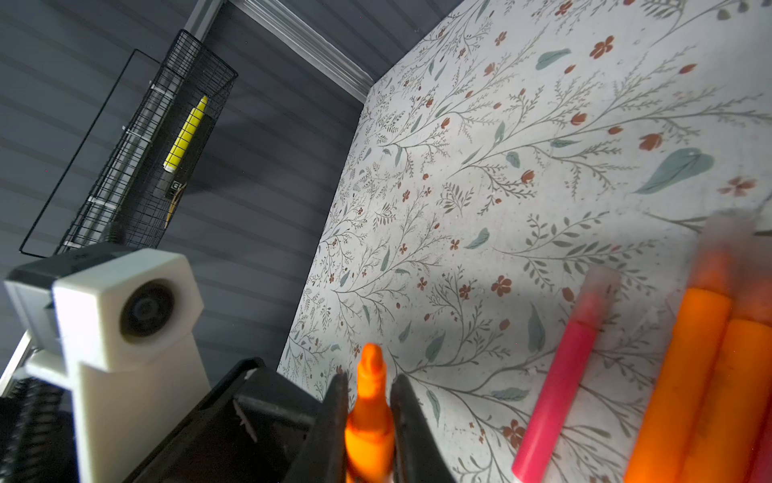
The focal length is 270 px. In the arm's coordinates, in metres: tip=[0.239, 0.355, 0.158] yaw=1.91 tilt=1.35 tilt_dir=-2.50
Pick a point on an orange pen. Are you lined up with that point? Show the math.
Orange pen: at (658, 457)
Where the gripper would land if lowered straight down: (557, 429)
Error right in the image ≈ 0.040 m
Error up in the image ≈ -0.014 m
Image right, in the arm's axes = (cos(yaw), sin(yaw)) = (cos(1.91), sin(1.91)) = (-0.333, 0.943)
Image up, in the arm's axes = (-sin(yaw), cos(yaw)) = (-0.943, -0.333)
Move = error right × image right + error up × image up = 0.040 × (-0.333, 0.943) + (-0.014) × (-0.943, -0.333) = (0.000, 0.042) m
Goal = tip + move = (0.239, 0.355) + (0.000, 0.042) = (0.239, 0.397) m
Distance to move = √(0.000² + 0.042²) = 0.042 m
Lined up (within 0.02 m)? 0.042 ≥ 0.02, so no
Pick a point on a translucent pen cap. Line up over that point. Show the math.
Translucent pen cap: at (599, 289)
Where the gripper would land if lowered straight down: (557, 429)
Error right in the image ≈ 0.054 m
Error up in the image ≈ 0.058 m
Image right, in the arm's axes = (cos(yaw), sin(yaw)) = (cos(1.91), sin(1.91)) = (-0.333, 0.943)
Image up, in the arm's axes = (-sin(yaw), cos(yaw)) = (-0.943, -0.333)
Move = error right × image right + error up × image up = 0.054 × (-0.333, 0.943) + 0.058 × (-0.943, -0.333) = (-0.073, 0.032) m
Goal = tip + move = (0.239, 0.355) + (-0.073, 0.032) = (0.166, 0.387) m
Distance to move = √((-0.073)² + 0.032²) = 0.080 m
Lined up before moving (within 0.02 m)? 0.080 ≥ 0.02, so no
